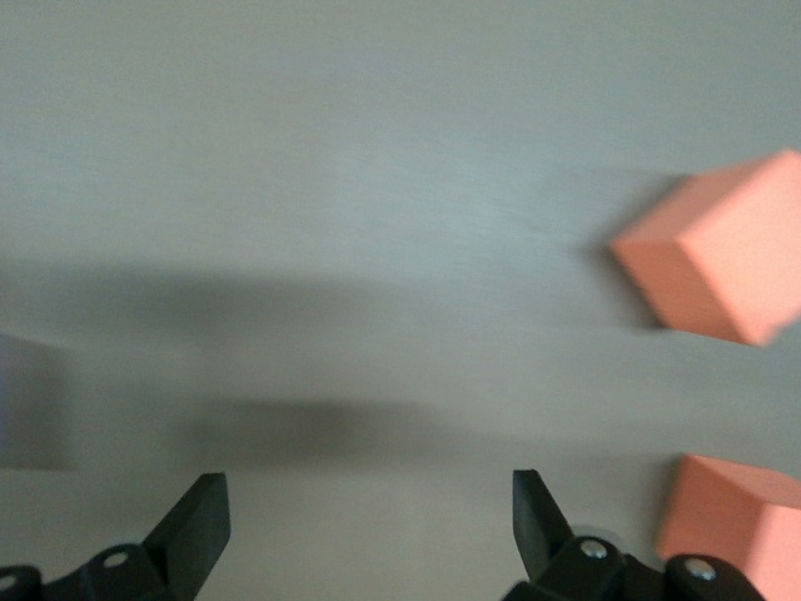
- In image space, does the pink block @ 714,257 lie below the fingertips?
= no
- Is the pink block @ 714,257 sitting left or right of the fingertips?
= right
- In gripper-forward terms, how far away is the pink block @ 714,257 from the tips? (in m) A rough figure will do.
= 0.05
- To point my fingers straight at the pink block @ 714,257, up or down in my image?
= up
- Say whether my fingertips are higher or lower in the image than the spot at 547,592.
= higher
